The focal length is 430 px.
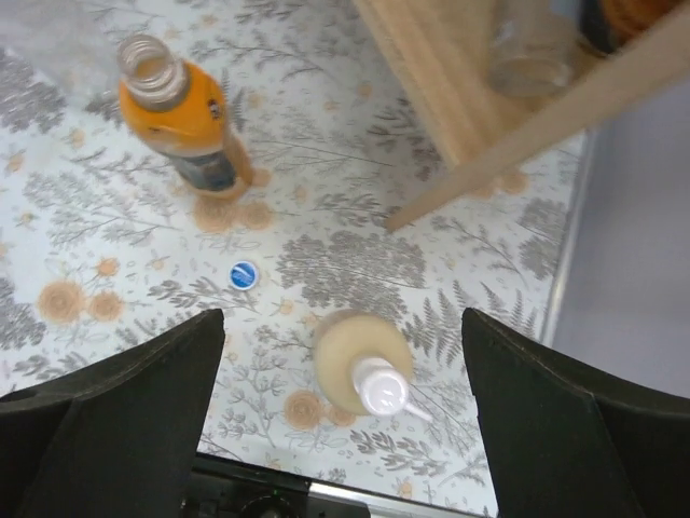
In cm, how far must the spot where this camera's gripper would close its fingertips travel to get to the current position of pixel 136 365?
7.2

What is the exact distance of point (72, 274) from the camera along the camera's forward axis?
0.41 meters

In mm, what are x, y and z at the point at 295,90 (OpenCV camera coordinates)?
(-52, -182, 443)

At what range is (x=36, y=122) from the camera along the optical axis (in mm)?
413

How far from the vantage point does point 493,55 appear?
228mm

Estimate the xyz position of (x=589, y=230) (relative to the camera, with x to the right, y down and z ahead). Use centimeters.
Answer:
(27.6, -3.8, 47.7)

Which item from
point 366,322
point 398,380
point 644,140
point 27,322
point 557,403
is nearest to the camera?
point 557,403

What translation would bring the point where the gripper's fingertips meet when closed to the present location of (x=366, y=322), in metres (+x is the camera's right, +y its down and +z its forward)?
(0.017, 0.026, 0.177)

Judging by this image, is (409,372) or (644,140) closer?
(409,372)

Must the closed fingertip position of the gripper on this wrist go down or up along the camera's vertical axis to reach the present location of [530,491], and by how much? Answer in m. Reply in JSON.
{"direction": "down", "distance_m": 0.032}

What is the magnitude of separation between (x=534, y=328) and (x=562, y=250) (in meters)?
0.09

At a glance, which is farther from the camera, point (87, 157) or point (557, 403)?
point (87, 157)

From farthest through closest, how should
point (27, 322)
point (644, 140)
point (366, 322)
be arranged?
point (644, 140)
point (27, 322)
point (366, 322)

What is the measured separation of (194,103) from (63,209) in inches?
9.98

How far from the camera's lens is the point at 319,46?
0.45m

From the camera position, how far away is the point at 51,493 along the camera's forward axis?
65 millimetres

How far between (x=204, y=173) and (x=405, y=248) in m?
0.22

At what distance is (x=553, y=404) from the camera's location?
83 millimetres

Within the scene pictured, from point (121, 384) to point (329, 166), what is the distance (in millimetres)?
383

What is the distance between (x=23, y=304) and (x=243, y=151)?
0.26 metres

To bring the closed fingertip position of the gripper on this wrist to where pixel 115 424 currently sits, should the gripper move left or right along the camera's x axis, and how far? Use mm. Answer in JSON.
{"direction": "left", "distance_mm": 42}

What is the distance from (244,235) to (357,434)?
23.4 centimetres

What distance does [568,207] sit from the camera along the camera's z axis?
471mm

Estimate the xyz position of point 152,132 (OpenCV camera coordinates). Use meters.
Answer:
(-0.115, -0.078, 0.251)

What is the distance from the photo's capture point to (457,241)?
0.46 m

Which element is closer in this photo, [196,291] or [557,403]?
[557,403]

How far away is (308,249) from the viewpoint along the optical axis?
1.435 ft
